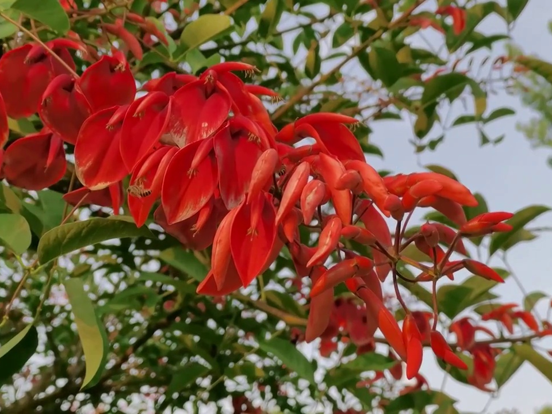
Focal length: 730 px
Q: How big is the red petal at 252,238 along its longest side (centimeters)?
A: 3.9 cm
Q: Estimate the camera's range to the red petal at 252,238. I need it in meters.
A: 0.308 m
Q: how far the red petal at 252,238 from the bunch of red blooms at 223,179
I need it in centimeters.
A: 3.1 cm
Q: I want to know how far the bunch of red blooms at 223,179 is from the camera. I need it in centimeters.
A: 32.0 cm
